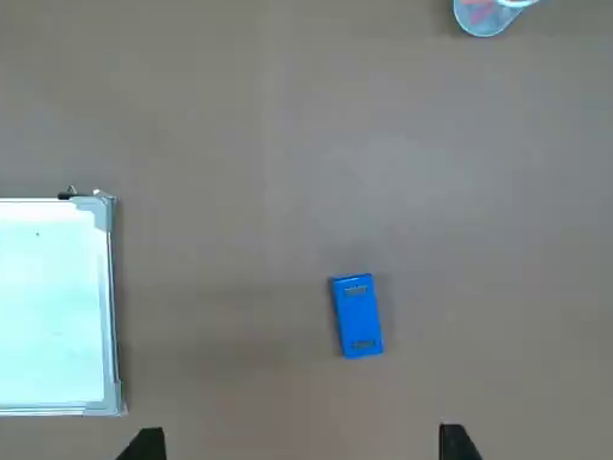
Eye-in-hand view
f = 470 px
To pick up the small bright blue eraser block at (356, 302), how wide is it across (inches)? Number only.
2.1
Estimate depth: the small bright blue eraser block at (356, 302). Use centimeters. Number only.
60.5
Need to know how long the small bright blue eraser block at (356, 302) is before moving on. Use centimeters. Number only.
10.8
